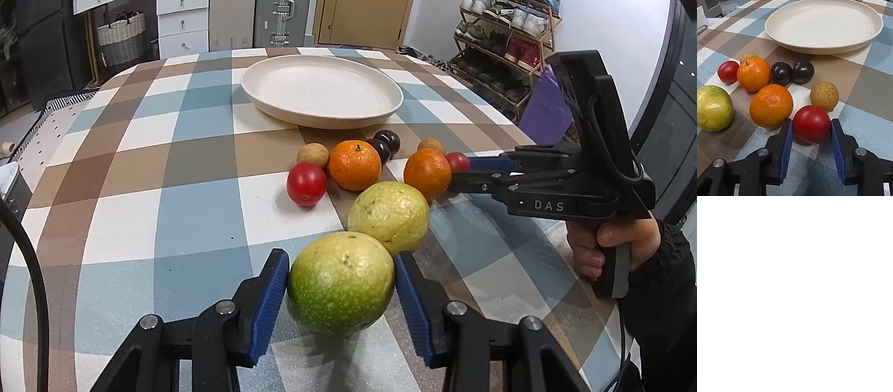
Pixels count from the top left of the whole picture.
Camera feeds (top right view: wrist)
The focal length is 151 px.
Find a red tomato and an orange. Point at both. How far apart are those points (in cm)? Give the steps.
Red tomato: pixel (810, 119), depth ≈ 11.6 cm
Orange: pixel (771, 106), depth ≈ 12.5 cm
Gap across the image ≈ 3.5 cm
Depth gap = 12.5 − 11.6 = 0.9 cm
Straight-line distance = √(gap across the image² + depth gap²) = √(3.5² + 0.9²) = 3.6 cm
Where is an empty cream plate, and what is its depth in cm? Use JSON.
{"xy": [824, 48], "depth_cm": 18.4}
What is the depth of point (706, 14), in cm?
107.2
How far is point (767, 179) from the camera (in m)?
0.065
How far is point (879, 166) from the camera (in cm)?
6.4
